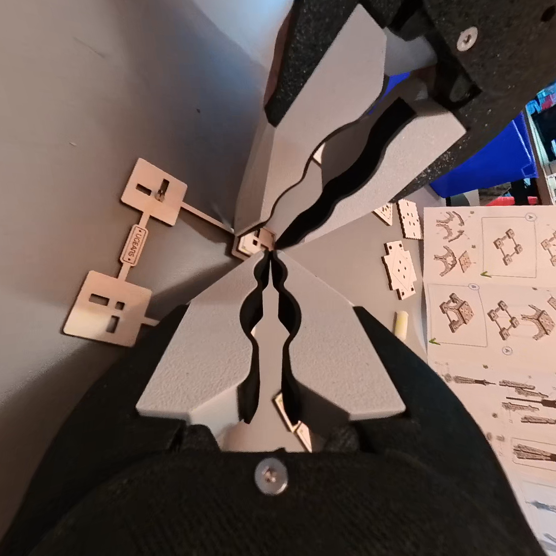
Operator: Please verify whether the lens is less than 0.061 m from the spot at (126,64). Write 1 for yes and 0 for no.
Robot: 0
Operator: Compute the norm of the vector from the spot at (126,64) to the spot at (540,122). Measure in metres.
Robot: 5.045 m
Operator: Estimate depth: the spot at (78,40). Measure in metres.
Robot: 0.127 m
